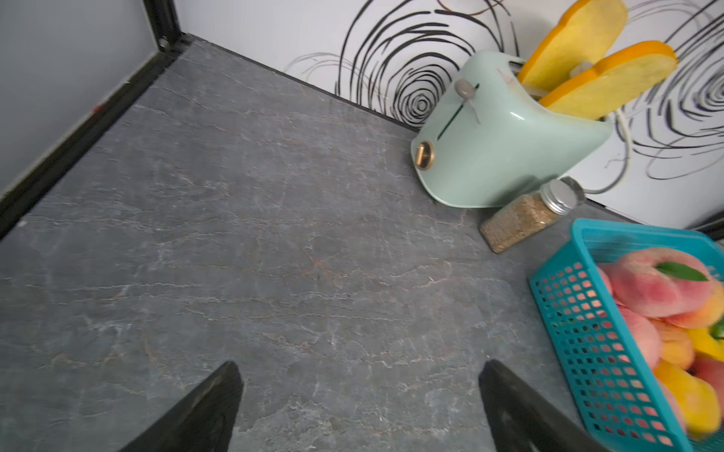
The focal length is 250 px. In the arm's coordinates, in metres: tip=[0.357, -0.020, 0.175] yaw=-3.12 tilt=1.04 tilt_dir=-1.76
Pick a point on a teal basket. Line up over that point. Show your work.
Teal basket: pixel (627, 415)
Spot straight below the gripper: (299, 382)
Offset right in the picture ≈ 0.321 m
Offset up in the picture ≈ -0.028 m
Picture right, in the arm's axes = (cos(yaw), sin(yaw)) = (cos(-3.12), sin(-3.12)) = (-1.000, -0.022)
Picture up, in the arm's axes = (-sin(yaw), cos(yaw)) = (0.022, -1.000)
Move = offset right * picture right + offset up * picture up = 0.321 * (-1.000, -0.022) + (-0.028) * (0.022, -1.000) = (-0.322, 0.021) m
New position = tip + move = (0.357, -0.020) + (-0.322, 0.021) = (0.035, 0.001) m
Distance to move = sqrt((-0.322)^2 + 0.021^2) = 0.323 m
Already lined up (within 0.02 m)? 0.323 >= 0.02, so no
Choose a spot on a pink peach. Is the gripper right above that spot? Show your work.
Pink peach: pixel (654, 294)
Spot straight below the gripper: (299, 382)
Offset right in the picture ≈ 0.386 m
Offset up in the picture ≈ 0.083 m
Picture right, in the arm's axes = (cos(yaw), sin(yaw)) = (cos(-3.12), sin(-3.12)) = (-1.000, -0.022)
Picture up, in the arm's axes = (-sin(yaw), cos(yaw)) = (0.022, -1.000)
Move = offset right * picture right + offset up * picture up = 0.386 * (-1.000, -0.022) + 0.083 * (0.022, -1.000) = (-0.384, -0.091) m
New position = tip + move = (0.357, -0.020) + (-0.384, -0.091) = (-0.027, -0.111) m
Distance to move = sqrt((-0.384)^2 + (-0.091)^2) = 0.395 m
Lined up (within 0.02 m)? 0.395 >= 0.02, so no
